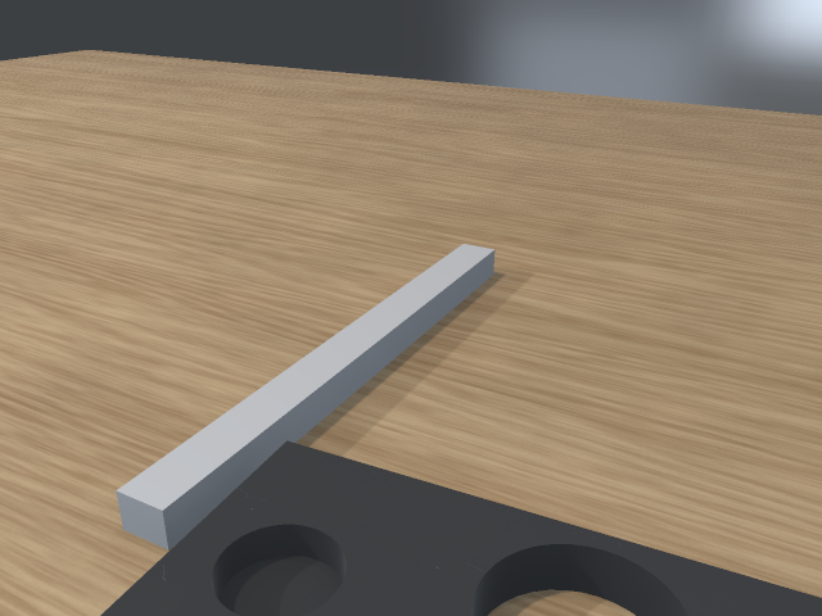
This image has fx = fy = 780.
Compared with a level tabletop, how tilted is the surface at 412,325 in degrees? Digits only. 89
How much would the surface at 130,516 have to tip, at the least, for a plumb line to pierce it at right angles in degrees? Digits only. 90
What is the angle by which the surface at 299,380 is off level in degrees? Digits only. 0
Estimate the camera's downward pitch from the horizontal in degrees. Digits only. 25
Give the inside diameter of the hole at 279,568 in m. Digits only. 0.026
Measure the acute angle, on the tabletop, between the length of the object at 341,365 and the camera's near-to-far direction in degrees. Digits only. 28
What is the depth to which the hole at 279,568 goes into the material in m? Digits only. 0.008
